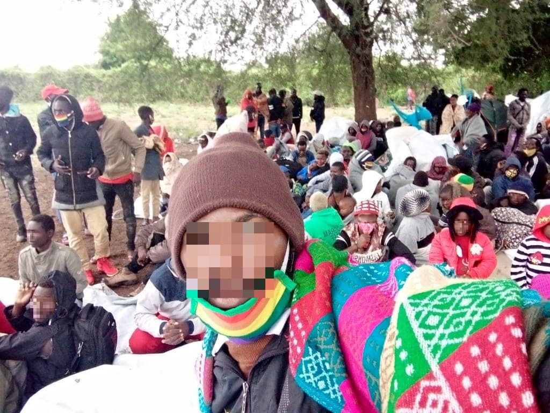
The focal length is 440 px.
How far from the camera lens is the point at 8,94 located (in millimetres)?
4895

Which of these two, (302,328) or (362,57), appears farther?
(362,57)

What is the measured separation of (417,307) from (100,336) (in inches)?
100.0

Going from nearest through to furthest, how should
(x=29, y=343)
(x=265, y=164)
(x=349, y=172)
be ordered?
(x=265, y=164)
(x=29, y=343)
(x=349, y=172)

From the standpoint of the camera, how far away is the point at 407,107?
52.1 ft

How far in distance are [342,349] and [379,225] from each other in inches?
123

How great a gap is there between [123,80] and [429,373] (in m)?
9.38

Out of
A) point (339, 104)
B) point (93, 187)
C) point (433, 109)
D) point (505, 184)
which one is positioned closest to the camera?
point (93, 187)

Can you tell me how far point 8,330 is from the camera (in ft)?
9.89

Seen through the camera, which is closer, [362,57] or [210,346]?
[210,346]

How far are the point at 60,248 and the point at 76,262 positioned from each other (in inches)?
6.6

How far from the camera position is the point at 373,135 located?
8.34m

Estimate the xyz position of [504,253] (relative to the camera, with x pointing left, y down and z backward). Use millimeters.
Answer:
(-2287, 463, -4344)

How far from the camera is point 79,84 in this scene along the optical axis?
19.2 meters

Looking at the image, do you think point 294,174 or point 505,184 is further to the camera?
point 294,174

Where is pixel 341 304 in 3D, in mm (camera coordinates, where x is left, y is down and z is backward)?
(-123, 181, -809)

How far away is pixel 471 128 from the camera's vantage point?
25.5 feet

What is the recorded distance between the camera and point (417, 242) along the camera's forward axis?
422cm

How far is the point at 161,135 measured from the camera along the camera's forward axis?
6.20m

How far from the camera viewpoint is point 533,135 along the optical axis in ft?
25.1

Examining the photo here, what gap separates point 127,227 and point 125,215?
163mm

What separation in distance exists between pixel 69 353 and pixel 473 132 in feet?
24.0

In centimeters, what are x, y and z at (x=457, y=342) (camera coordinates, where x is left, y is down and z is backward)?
(-23, 17, -56)
